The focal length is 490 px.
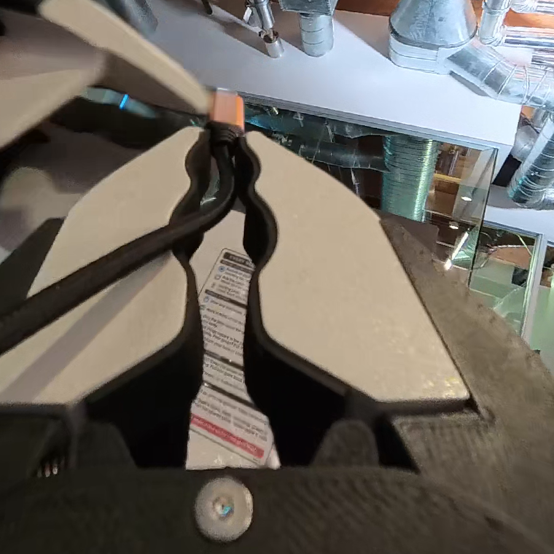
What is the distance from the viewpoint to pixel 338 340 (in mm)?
77

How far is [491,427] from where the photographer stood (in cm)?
7.0

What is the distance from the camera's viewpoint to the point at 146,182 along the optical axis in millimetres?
101

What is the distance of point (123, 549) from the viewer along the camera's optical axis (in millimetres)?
53

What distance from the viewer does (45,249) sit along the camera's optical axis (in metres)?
0.09

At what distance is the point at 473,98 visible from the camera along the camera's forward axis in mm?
2810

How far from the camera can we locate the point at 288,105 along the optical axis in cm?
307.7

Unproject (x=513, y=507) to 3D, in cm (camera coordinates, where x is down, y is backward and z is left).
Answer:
(2.3, -6.4, -2.5)

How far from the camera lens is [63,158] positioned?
6.39 inches

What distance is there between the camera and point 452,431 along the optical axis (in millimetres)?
69
